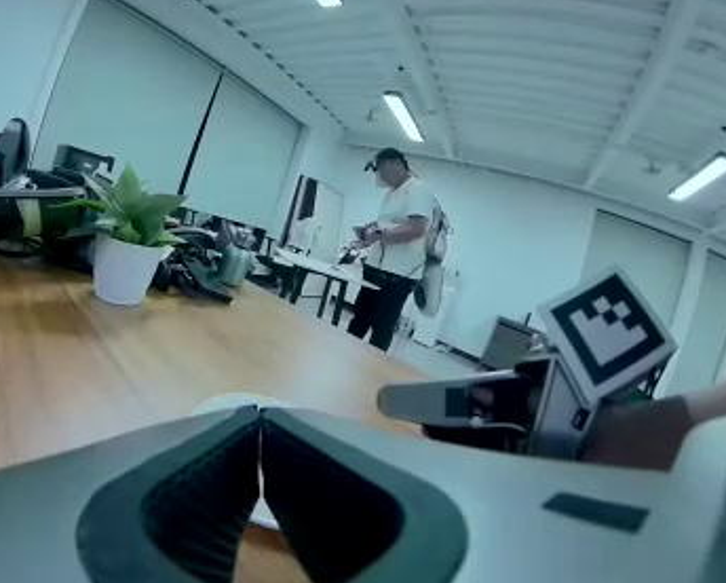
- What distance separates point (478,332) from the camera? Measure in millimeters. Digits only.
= 4335
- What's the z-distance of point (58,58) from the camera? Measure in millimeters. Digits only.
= 1363
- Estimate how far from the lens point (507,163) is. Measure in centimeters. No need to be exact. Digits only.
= 417
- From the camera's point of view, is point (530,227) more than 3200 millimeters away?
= Yes
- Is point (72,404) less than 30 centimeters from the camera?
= Yes
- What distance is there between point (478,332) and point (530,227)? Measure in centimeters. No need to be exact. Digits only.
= 153
